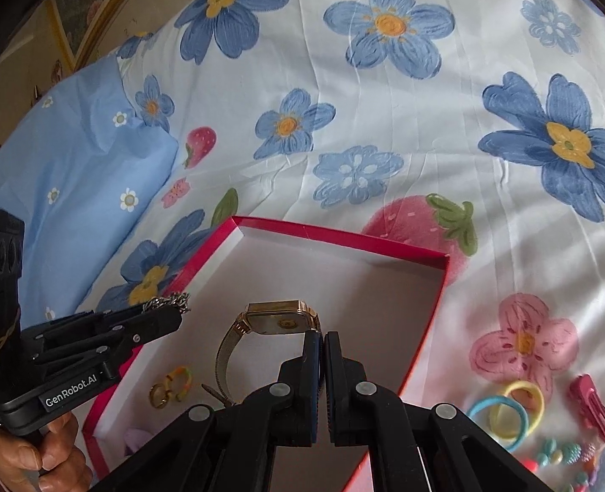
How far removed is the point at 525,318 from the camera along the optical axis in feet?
0.40

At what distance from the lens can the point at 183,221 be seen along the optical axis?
0.40 metres

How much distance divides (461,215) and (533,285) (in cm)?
9.0

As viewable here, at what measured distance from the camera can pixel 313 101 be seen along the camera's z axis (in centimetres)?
36.5

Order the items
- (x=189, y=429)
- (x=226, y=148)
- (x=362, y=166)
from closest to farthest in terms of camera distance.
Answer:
(x=189, y=429) → (x=362, y=166) → (x=226, y=148)

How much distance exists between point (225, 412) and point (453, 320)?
6.06 inches

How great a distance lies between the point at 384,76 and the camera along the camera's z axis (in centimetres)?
30.0

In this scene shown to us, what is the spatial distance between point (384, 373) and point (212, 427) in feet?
0.34

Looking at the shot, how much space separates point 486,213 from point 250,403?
0.23m

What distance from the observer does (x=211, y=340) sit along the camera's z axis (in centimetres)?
19.5

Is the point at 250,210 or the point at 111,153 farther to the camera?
the point at 111,153

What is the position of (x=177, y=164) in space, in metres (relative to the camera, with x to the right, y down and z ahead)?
(-0.306, -0.205, 0.565)

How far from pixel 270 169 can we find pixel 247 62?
0.21 m

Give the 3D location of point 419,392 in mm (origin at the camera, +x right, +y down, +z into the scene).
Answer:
(68, 85, 123)

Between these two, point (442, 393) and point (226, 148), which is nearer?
point (442, 393)

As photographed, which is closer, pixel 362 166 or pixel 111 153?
pixel 362 166

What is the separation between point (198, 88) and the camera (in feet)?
1.41

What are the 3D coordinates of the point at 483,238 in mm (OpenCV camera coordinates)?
(146, -10, 175)

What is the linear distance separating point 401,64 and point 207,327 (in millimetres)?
394

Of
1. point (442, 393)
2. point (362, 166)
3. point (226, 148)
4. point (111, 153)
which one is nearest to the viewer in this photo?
point (442, 393)

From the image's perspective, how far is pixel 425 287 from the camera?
0.15m

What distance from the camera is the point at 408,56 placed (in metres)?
0.27

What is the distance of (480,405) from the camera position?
3.88 inches
